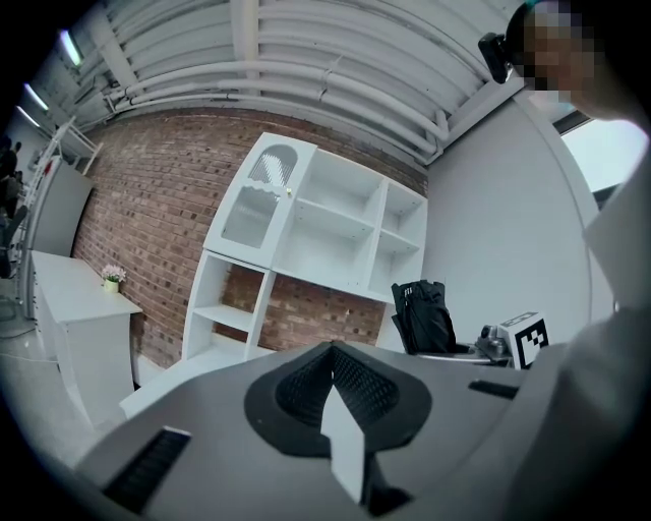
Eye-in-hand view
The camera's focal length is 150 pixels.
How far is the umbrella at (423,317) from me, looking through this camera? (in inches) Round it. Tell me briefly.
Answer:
7 inches.
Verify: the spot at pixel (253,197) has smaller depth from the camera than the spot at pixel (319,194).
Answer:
Yep
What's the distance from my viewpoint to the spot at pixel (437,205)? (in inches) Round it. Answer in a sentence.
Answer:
It's about 42 inches away.
